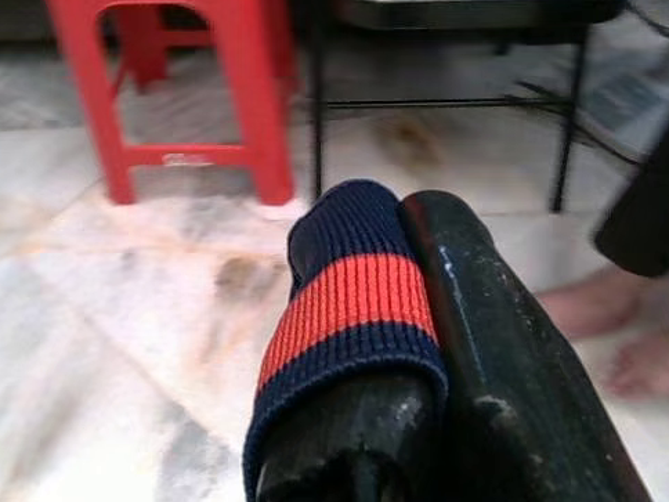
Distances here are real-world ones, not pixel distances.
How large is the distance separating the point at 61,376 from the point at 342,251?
852mm

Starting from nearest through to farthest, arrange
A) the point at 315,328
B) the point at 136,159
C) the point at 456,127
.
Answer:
the point at 315,328 < the point at 136,159 < the point at 456,127

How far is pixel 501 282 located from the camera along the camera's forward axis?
0.224 ft

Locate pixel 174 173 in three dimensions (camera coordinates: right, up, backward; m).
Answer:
(-0.289, 0.141, -1.002)

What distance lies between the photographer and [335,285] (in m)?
0.06

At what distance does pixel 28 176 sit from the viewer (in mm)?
995

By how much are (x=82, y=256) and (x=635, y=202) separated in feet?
2.65

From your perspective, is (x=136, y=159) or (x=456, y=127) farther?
(x=456, y=127)

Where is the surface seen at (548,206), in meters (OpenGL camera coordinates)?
(0.359, 0.075, -0.959)

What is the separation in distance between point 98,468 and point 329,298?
2.591 feet

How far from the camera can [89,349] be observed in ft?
2.70

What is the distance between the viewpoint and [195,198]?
97.4 cm

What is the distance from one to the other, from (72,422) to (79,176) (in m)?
0.45

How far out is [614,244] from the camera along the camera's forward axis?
0.71 metres

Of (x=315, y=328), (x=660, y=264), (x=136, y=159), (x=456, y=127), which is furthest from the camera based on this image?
(x=456, y=127)

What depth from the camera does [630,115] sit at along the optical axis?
101.5 centimetres

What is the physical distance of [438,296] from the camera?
66 mm

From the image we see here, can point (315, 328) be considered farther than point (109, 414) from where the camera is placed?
No

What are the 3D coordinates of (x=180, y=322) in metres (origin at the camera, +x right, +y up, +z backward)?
(-0.234, -0.109, -0.850)

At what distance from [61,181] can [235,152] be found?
35.9cm

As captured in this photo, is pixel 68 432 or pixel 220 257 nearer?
pixel 68 432

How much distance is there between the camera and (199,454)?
74.6 centimetres

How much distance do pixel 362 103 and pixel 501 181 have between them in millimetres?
294
